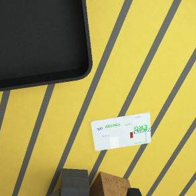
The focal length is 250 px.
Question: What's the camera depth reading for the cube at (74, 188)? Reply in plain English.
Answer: Looks like 36.7 cm.

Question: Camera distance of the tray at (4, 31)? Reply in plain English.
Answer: That's 29.4 cm.

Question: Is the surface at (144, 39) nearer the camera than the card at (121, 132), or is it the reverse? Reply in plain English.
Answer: It's the surface at (144, 39).

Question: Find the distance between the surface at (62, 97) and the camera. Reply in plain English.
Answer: It's about 34.5 cm away.

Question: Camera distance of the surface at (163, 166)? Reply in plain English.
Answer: It's about 42.0 cm away.

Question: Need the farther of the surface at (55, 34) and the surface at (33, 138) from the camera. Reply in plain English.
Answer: My answer is the surface at (33, 138).

